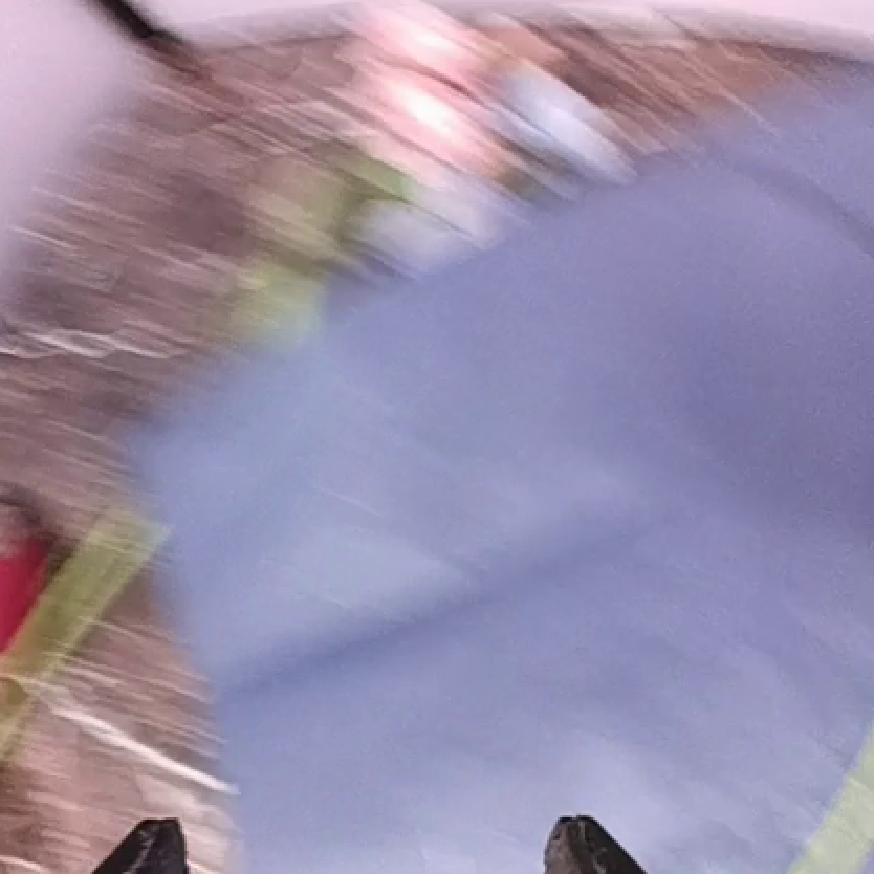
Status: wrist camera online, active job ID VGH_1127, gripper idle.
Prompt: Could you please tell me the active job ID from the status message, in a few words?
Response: The job ID is VGH_1127.

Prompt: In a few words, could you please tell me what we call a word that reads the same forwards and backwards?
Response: It is called a palindrome.

Prompt: Tell me the gap between the fingertips and the point at pixel [594, 554].
Response: 201 mm.

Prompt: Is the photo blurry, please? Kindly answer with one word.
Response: Yes

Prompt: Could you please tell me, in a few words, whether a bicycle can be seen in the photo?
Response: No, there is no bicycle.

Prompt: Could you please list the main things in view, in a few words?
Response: Blue fabric, brown streaky surface, blurry colourful items, dark gripper tips

